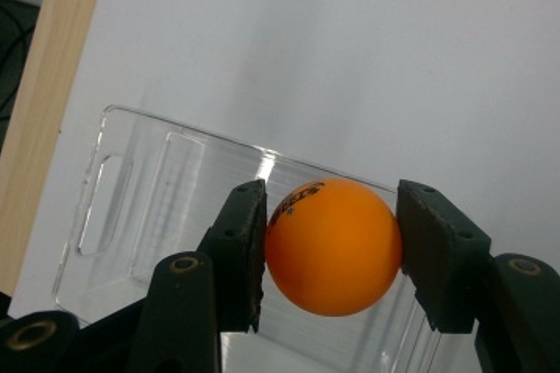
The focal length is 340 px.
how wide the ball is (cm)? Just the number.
3.4
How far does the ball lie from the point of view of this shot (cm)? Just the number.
7.6
